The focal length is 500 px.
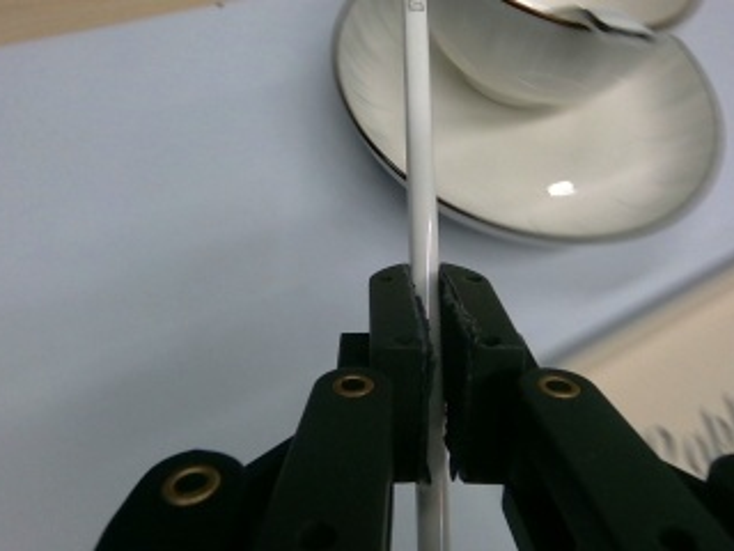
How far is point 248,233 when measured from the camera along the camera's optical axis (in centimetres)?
21.1

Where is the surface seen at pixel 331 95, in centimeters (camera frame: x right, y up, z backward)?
(-1.8, 8.9, -24.8)

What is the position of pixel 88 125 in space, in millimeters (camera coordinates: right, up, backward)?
(-126, 68, -227)

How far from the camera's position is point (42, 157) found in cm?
21.8

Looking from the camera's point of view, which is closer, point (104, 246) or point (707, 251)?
point (104, 246)

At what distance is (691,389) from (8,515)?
25.1 cm

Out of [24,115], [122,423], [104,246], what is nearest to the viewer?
[122,423]

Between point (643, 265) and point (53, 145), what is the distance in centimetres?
26.9

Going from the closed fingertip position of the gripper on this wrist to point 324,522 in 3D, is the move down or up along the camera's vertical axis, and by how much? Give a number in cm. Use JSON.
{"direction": "down", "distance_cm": 1.7}

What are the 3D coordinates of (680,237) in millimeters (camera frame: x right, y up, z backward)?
(151, 18, -234)

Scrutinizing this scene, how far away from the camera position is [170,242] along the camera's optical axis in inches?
8.11

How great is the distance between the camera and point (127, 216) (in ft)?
0.69

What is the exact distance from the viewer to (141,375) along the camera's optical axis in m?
0.18

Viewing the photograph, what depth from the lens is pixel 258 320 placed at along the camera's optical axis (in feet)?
0.64

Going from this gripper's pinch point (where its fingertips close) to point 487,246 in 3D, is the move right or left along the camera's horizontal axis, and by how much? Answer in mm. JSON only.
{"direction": "right", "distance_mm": 41}

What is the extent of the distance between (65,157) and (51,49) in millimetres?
66

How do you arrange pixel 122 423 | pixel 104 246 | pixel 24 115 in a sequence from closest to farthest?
pixel 122 423, pixel 104 246, pixel 24 115

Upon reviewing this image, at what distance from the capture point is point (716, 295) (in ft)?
0.71

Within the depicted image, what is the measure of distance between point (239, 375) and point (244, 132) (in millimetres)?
114

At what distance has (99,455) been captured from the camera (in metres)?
0.17

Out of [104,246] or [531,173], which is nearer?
[104,246]

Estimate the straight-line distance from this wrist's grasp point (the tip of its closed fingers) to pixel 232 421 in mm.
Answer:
100

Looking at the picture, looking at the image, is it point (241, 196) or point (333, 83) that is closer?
point (241, 196)

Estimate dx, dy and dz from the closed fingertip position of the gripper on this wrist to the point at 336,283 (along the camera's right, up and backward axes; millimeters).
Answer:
(-25, 4, -92)

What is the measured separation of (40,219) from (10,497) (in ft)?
0.34

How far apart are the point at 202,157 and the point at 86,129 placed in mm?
54

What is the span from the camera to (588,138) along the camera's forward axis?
0.24 meters
